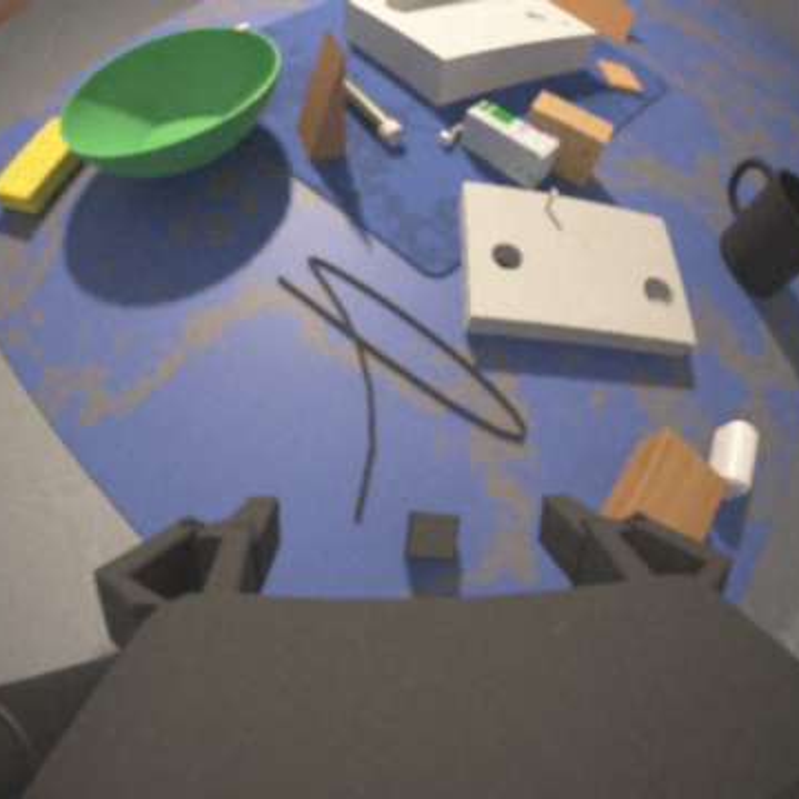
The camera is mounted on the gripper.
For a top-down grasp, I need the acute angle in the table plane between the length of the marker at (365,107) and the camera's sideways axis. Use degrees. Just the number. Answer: 59
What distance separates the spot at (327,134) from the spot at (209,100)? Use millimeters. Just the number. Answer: 135
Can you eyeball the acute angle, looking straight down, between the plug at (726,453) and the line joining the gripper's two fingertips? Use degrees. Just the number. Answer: 62
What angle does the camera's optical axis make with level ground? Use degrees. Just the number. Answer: 70
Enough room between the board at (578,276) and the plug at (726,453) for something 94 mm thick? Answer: Nope
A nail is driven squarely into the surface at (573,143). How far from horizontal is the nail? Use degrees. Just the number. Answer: 1
